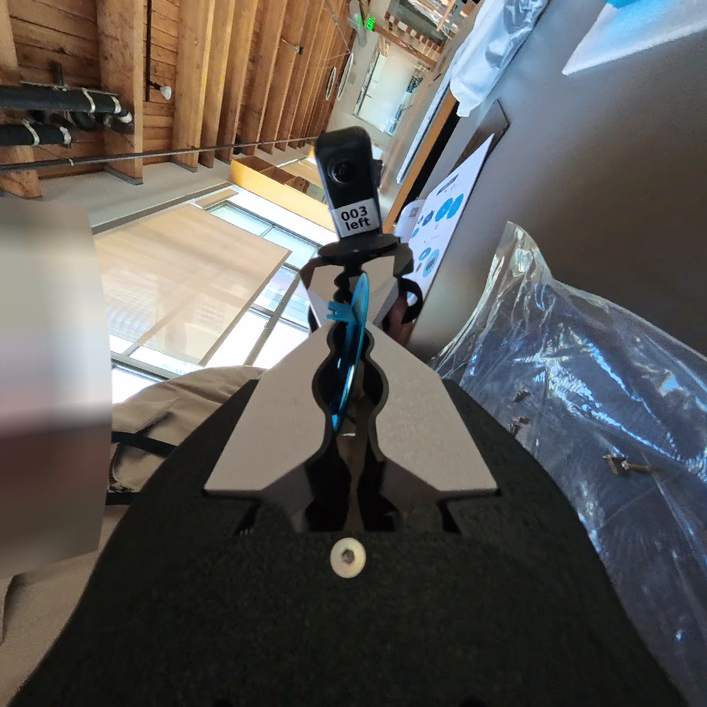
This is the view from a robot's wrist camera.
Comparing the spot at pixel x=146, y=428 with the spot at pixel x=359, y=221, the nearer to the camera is the spot at pixel x=359, y=221.
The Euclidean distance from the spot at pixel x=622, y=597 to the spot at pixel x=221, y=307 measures 111.7 inches.
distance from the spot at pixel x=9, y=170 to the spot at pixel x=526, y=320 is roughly 116.7 inches
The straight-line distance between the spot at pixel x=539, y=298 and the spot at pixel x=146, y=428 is 17.1 inches.
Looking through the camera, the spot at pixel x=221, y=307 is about 102.3 inches away.
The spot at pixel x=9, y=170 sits 71.6 inches from the camera.
